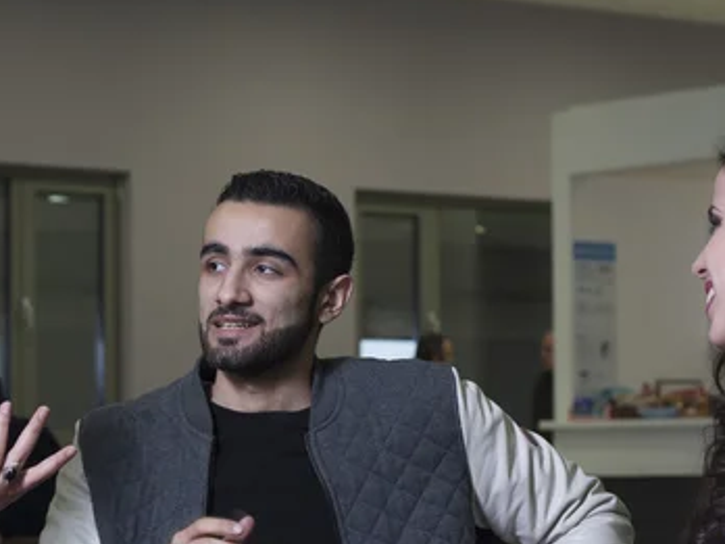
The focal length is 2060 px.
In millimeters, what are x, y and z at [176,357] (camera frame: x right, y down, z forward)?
(-889, 408, 9818)

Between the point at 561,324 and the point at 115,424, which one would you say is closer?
the point at 115,424

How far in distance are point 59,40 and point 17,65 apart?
0.83ft

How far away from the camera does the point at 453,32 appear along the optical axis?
10.8m

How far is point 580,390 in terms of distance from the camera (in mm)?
9184

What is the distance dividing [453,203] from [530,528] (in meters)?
7.80

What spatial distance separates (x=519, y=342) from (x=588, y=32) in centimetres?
173

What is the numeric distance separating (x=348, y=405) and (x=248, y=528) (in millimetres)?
721

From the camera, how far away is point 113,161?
31.8 ft

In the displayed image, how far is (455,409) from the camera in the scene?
121 inches

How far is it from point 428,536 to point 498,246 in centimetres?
814

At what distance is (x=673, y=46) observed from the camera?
37.9ft

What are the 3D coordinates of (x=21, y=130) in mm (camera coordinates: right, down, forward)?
(-1567, -653, 9442)

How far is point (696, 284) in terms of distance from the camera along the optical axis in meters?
9.90

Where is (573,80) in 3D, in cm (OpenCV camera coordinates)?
(114, -103, 1122)

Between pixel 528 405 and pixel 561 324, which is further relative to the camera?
pixel 528 405

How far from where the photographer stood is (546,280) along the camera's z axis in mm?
11354

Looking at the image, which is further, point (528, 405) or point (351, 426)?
point (528, 405)

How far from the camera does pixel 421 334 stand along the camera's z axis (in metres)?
10.7

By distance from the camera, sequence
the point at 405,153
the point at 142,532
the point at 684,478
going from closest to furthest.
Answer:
the point at 142,532 → the point at 684,478 → the point at 405,153

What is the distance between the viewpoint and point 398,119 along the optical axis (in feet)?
34.7

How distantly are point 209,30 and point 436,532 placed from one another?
725cm

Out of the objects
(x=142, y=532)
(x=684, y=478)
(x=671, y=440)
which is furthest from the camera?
(x=671, y=440)
